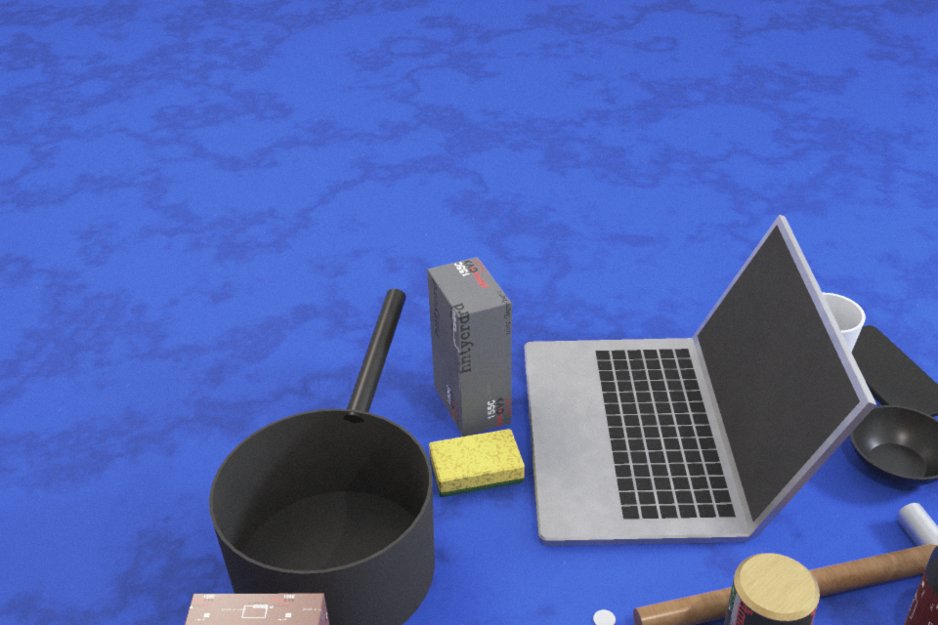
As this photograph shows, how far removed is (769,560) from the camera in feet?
2.67

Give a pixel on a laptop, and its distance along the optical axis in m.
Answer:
[695, 414], 1.111 m

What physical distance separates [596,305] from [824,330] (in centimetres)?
37.8

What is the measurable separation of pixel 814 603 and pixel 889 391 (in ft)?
1.44

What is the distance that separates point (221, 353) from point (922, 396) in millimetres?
827

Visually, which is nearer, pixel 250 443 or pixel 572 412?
pixel 250 443

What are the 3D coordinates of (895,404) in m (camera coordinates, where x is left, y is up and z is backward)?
(-0.478, -0.103, -1.122)

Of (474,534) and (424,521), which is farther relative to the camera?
(474,534)

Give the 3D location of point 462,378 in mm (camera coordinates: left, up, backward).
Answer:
(7, -70, -1057)

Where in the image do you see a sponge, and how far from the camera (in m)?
(476, 463), 1.041 m

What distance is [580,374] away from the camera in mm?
1171

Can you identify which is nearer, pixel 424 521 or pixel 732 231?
pixel 424 521

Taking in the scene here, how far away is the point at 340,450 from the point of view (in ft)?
3.32

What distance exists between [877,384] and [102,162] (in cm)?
122.4

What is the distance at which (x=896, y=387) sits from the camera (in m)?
1.15

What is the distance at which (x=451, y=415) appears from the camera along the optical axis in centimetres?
113.1

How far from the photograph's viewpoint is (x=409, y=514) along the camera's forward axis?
1.02m

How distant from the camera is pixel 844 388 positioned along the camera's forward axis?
90.7cm

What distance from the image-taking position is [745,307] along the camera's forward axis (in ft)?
3.68
